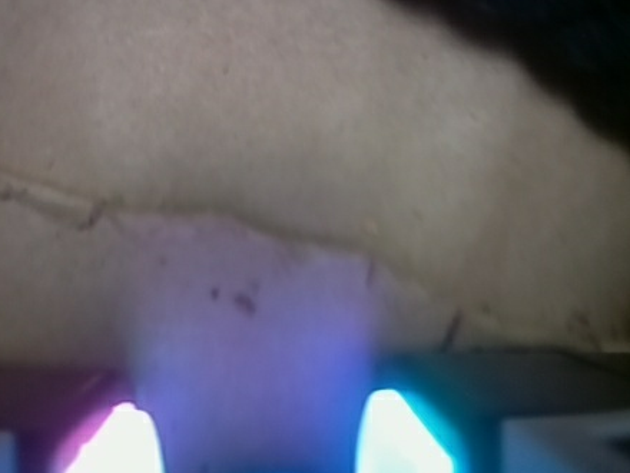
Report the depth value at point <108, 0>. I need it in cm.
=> Point <108, 0> lies at roughly 5.3cm from the camera.
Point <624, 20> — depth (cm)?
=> The range from the camera to point <624, 20> is 6.1cm.
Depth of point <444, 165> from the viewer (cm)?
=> Relative to the camera, point <444, 165> sits at a depth of 6.0cm.
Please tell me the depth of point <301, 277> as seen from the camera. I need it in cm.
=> Relative to the camera, point <301, 277> sits at a depth of 5.8cm.
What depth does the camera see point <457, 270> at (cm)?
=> Measured from the camera, point <457, 270> is 6.0cm away.
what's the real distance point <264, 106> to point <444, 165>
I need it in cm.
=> The distance separating point <264, 106> and point <444, 165> is roughly 2.3cm.
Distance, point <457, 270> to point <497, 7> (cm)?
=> The distance of point <457, 270> from point <497, 7> is about 3.3cm.
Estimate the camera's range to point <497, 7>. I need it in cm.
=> From the viewpoint of this photo, point <497, 7> is 6.0cm away.
